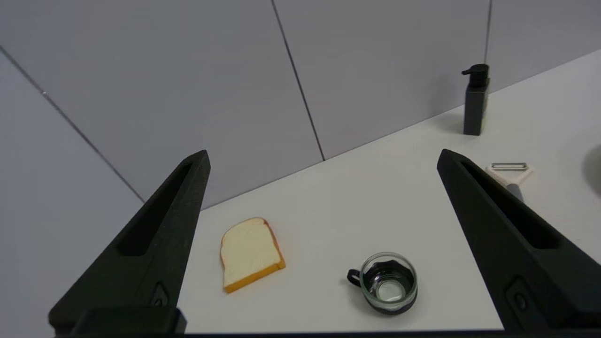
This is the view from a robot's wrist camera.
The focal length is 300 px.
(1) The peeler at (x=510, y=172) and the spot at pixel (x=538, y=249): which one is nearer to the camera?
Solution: the spot at pixel (x=538, y=249)
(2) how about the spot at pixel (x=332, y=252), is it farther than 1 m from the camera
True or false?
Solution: false
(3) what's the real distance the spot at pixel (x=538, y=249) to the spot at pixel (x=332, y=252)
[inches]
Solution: 18.5 in
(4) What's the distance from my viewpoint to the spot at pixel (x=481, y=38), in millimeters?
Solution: 630 mm
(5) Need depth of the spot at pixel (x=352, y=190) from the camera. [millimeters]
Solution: 624 mm
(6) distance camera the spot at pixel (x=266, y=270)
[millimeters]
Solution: 523 mm
